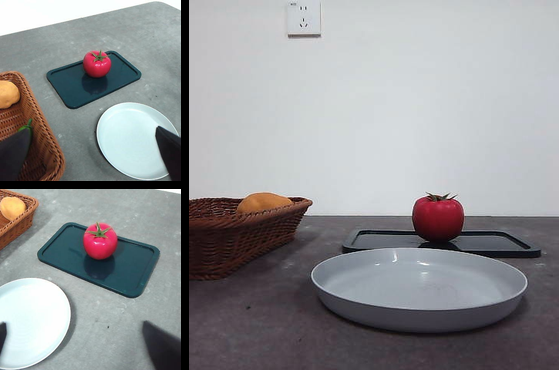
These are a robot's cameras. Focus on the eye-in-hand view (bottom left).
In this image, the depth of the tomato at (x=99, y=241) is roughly 0.40 m.
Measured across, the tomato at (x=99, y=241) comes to 0.07 m.
